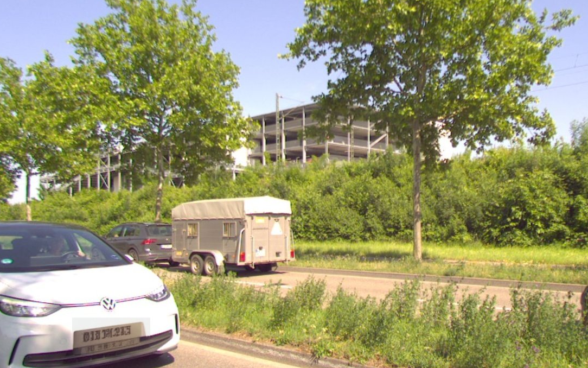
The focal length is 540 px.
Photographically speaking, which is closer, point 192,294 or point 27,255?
point 27,255

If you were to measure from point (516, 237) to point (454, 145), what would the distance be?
289 inches

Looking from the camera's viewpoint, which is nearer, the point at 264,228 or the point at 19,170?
the point at 264,228

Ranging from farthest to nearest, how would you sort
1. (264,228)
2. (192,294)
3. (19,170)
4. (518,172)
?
1. (19,170)
2. (518,172)
3. (264,228)
4. (192,294)

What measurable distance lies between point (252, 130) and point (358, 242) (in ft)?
30.3

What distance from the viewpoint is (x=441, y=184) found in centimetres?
3083

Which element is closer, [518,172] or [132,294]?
[132,294]

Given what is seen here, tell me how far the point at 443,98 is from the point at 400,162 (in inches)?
866

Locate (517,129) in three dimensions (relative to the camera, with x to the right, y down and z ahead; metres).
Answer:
(7.04, -1.66, 16.61)

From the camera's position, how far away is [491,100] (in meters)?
16.4

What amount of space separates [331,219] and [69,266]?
2689 centimetres

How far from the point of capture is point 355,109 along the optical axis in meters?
18.9

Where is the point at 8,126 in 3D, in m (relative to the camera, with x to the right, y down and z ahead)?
(-17.63, -3.38, 35.58)

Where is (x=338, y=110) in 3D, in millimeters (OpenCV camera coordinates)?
(1541, -2399, 18476)

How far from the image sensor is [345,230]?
30.8 metres

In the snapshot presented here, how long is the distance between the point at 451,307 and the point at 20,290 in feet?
22.1

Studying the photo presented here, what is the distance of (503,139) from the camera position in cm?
1718

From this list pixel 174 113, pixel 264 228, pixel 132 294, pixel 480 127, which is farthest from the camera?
pixel 174 113

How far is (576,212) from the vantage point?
76.5 feet

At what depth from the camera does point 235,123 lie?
26.1 m

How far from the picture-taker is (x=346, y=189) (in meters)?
35.3

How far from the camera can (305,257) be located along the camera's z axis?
15.2 metres

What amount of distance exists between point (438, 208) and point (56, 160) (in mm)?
25123
